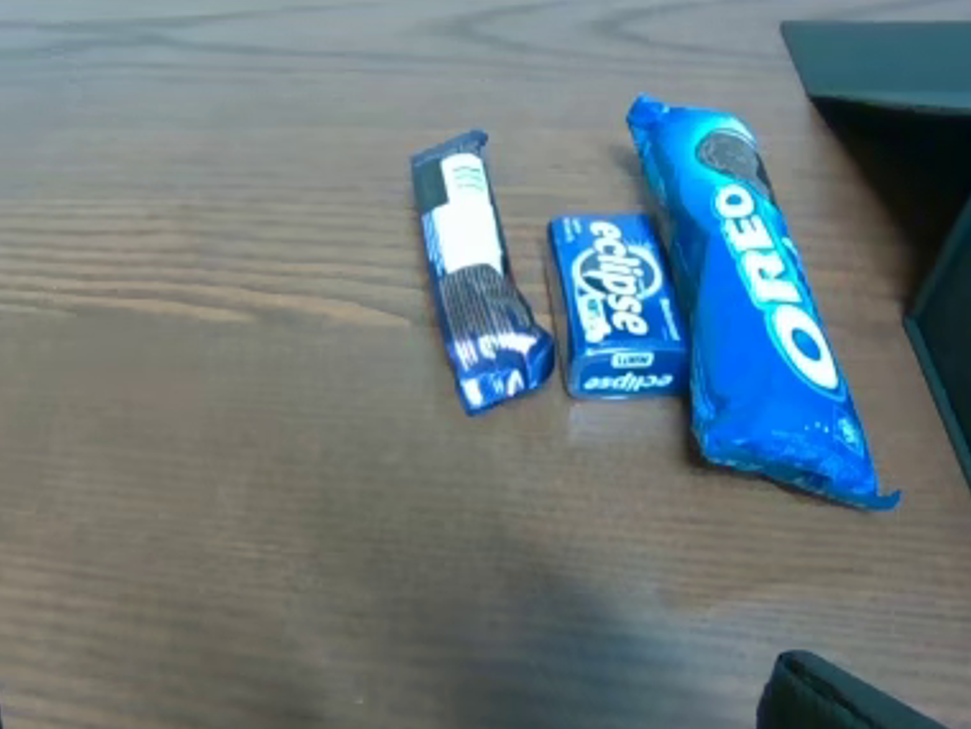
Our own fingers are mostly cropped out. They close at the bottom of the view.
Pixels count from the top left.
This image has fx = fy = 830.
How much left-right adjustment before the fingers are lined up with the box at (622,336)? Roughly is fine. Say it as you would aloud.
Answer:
three inches to the right
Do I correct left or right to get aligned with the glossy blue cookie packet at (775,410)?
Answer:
right
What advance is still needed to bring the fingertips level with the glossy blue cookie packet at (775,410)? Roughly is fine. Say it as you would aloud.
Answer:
five inches
